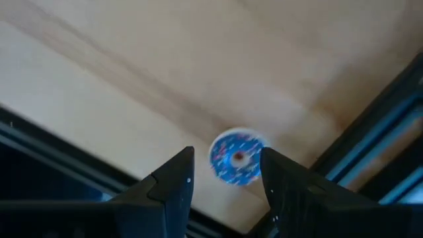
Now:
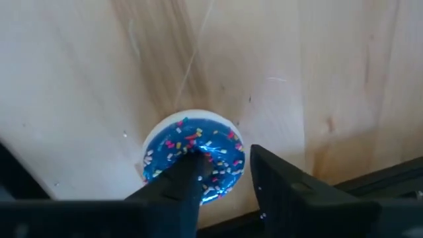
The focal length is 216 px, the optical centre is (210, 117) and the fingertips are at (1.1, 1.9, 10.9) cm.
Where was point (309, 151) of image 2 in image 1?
[312, 106]
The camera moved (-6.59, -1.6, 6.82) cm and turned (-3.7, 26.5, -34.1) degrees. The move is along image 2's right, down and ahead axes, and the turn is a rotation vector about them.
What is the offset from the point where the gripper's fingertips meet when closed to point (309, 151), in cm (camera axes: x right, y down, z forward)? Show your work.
Same point in image 1: (312, 106)
Lens distortion: small
Corrected for the turn = (312, 106) rotated by (3.7, -26.5, 34.1) degrees = (204, 120)
Parallax in x = 204 - 309 = -105 px
Pixels from centre = 204 - 210 = -6 px
Depth = (focal length * move right - pixels from centre * move ahead) / parallax = (216 * (-6.59) - (-6) * 6.82) / (-105) = (-1423.44 - (-40.92)) / (-105) = -1382.52 / (-105) = 13.2 cm
Right of the camera = (x - centre x) * depth / focal length = (309 - 210) * 13.2 / 216 = 6.0 cm
Down from the camera = (y - centre y) * depth / focal length = (151 - 117) * 13.2 / 216 = 2.1 cm
From the fingertips = (right, down, depth) - fingertips = (6.0, 2.1, 13.2) - (1.1, 1.9, 10.9) = (4.9, 0.2, 2.3) cm
Is that point where the fingertips would close? no
